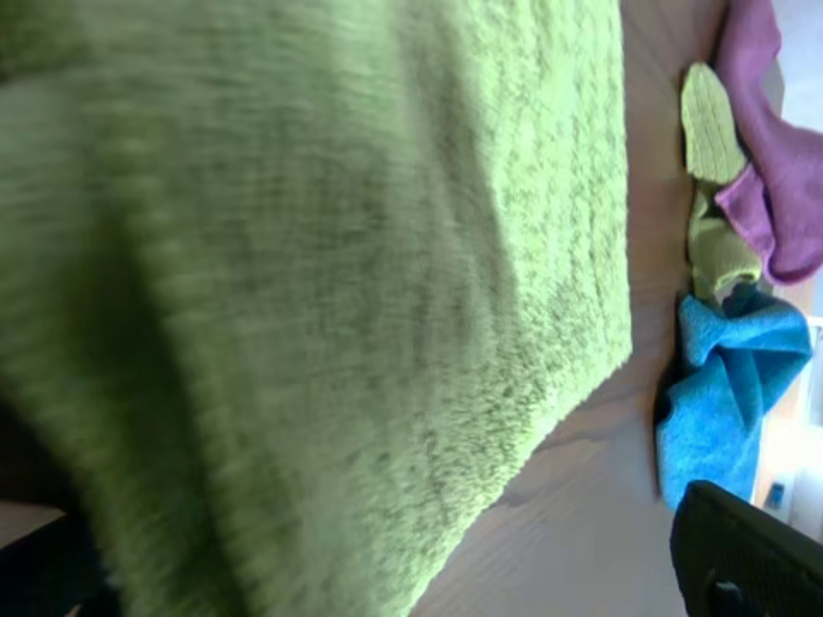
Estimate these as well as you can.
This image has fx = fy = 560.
- Answer left or right: which side of the hand is the purple cloth at pixel [796, 204] on in the photo?
- Right.
- would the gripper's fingertips end up beyond the purple cloth at pixel [796, 204] after going 60 centimeters forward? Write 1 for yes and 0 for no.
- 1
- If you start at the purple cloth at pixel [796, 204] and move toward the blue cloth at pixel [746, 345] in the picture, do you go down or up?
- Down.
- Compared with the gripper, is the blue cloth at pixel [746, 345] farther left? Write 1 for yes and 0 for no.
- 0
